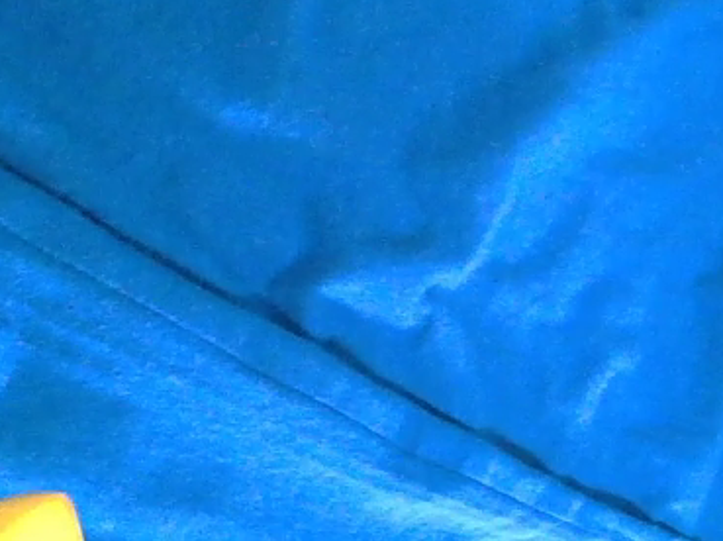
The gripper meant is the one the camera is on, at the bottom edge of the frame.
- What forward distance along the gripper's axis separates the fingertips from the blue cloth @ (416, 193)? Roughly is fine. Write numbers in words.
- Eleven centimetres
